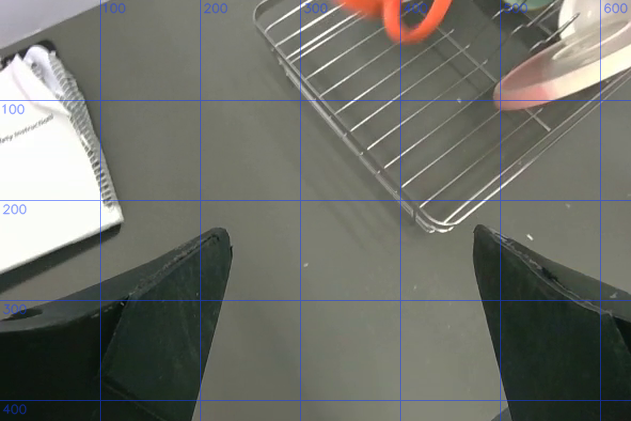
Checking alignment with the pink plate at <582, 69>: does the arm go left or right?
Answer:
right
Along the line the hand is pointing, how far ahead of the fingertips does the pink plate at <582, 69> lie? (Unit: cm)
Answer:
about 21.0cm
